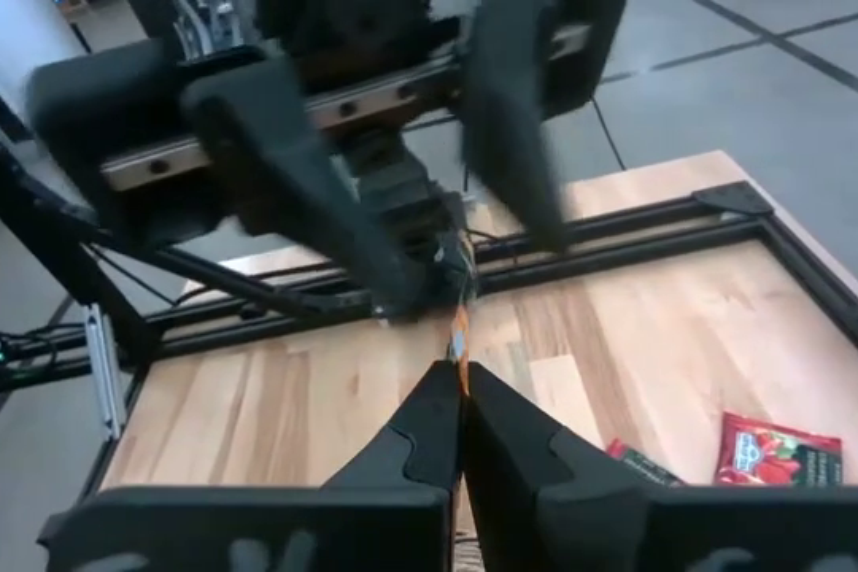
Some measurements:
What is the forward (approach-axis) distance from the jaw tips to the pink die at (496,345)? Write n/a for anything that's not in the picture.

n/a

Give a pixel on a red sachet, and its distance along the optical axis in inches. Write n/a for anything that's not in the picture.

(779,448), 15.3 inches

